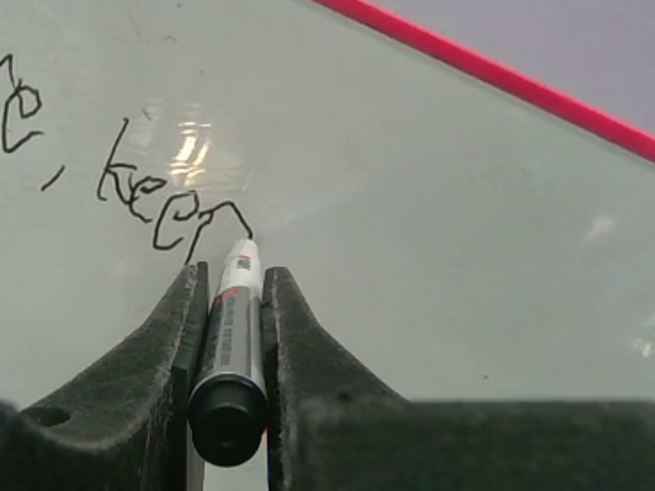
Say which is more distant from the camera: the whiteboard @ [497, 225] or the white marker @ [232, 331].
the whiteboard

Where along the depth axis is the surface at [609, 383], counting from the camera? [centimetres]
20.7 centimetres

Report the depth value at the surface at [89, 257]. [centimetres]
23.0 centimetres

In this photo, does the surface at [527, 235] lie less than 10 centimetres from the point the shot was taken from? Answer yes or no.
no

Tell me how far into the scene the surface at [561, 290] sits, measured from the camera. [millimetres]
204 millimetres

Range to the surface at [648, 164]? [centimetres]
19.1 centimetres

